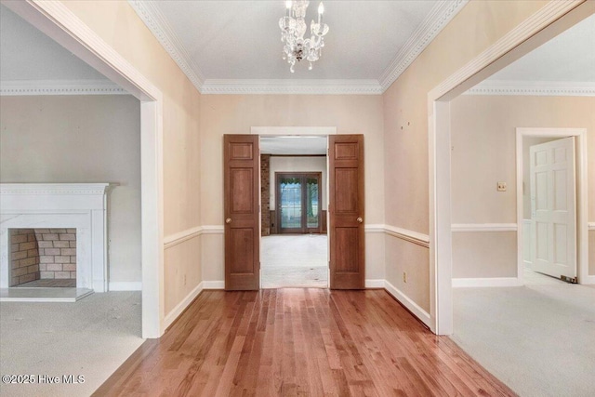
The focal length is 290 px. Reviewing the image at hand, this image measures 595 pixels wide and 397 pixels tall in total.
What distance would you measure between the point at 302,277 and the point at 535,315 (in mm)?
2934

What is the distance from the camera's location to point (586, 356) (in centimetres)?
230

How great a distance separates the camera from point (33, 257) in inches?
166

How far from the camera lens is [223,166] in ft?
13.4

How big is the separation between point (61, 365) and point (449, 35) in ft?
13.4

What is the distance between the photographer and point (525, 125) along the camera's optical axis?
165 inches

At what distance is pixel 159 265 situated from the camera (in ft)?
8.91

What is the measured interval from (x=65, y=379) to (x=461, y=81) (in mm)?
3674

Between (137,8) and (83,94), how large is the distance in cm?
240

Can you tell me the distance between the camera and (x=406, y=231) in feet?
11.1

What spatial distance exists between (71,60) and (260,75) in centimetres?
221

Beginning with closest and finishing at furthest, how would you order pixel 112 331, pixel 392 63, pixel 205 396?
pixel 205 396 < pixel 112 331 < pixel 392 63

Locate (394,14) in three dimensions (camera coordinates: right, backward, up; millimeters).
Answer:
(870, -2619, 1649)

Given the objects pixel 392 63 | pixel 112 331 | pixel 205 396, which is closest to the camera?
pixel 205 396

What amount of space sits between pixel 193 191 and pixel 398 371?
9.88 feet

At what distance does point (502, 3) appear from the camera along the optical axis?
187 cm

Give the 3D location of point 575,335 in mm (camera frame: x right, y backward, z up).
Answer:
(2525, -2660, -1243)

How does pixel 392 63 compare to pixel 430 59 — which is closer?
pixel 430 59

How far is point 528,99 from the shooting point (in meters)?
4.22

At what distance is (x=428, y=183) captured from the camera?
2.87 metres

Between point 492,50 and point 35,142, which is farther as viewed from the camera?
point 35,142

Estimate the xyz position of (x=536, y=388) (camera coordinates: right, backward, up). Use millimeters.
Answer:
(1578, -1928, -1250)

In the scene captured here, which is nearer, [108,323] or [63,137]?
[108,323]
